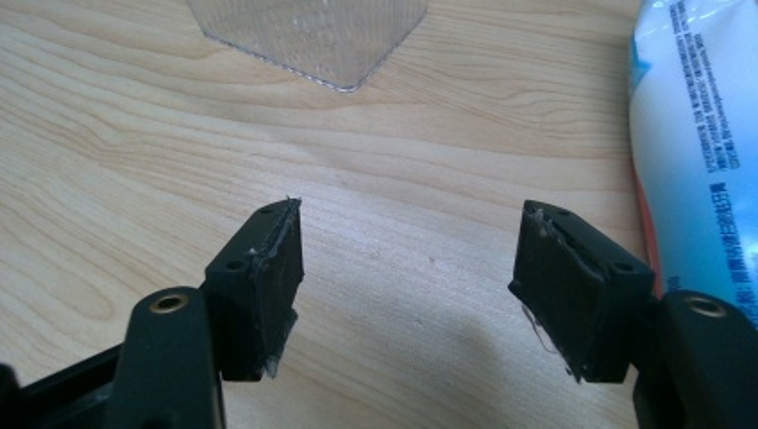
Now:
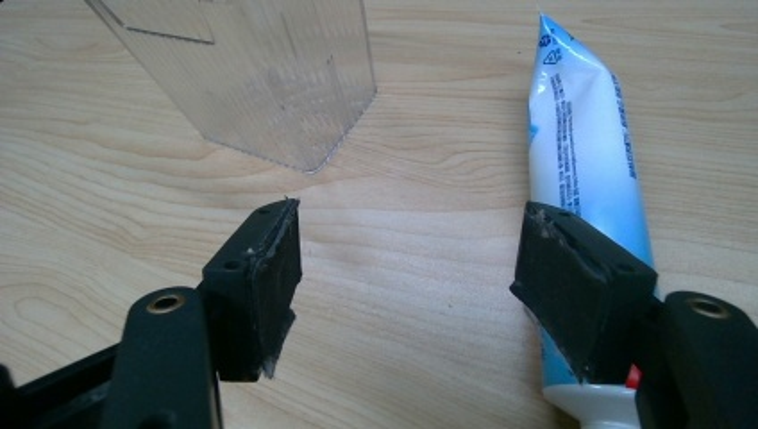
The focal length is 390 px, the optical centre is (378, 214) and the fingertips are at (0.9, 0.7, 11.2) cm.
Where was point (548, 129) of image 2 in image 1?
[667, 65]
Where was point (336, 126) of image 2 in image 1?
[379, 42]
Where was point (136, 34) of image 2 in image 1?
out of view
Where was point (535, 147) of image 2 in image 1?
[646, 85]
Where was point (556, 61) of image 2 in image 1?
out of view
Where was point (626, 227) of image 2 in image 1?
out of view
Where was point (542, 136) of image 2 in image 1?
[658, 73]
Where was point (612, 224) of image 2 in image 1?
out of view
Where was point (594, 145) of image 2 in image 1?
[743, 84]
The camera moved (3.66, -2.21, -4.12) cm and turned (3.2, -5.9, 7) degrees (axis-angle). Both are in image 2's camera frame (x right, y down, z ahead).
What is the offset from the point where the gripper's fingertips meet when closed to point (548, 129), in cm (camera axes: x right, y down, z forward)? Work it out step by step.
Match in image 1: (667, 65)
Lens distortion: small
Corrected for the turn = (667, 65) rotated by (-3.2, 5.9, -7) degrees = (705, 40)
Disparity in x = 705 - 548 = 157 px
Pixels from centre = 705 - 378 = 327 px
Depth = (focal length × move right - pixels from centre × move ahead) / disparity = (390 × 3.66 - 327 × (-4.12)) / 157 = (1427.4 - (-1347.24)) / 157 = 2774.64 / 157 = 17.7 cm
Right of the camera = (x - centre x) × depth / focal length = (548 - 378) × 17.7 / 390 = 7.7 cm
Down from the camera = (y - centre y) × depth / focal length = (129 - 214) × 17.7 / 390 = -3.9 cm
From the fingertips = (right, down, depth) - fingertips = (7.7, -3.9, 17.7) - (0.9, 0.7, 11.2) = (6.8, -4.6, 6.5) cm
Between the fingers? no
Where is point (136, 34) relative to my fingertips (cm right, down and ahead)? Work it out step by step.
Match in image 1: out of view, so can't triangulate
Depth by eye ≈ 18.4 cm
Right of the camera = (x - centre x) × depth / focal length = (136 - 378) × 18.4 / 390 = -11.4 cm
Down from the camera = (y - centre y) × depth / focal length = (34 - 214) × 18.4 / 390 = -8.5 cm
From the fingertips = (right, down, depth) - fingertips = (-11.4, -8.5, 18.4) - (0.9, 0.7, 11.2) = (-12.3, -9.2, 7.2) cm
Between the fingers? no
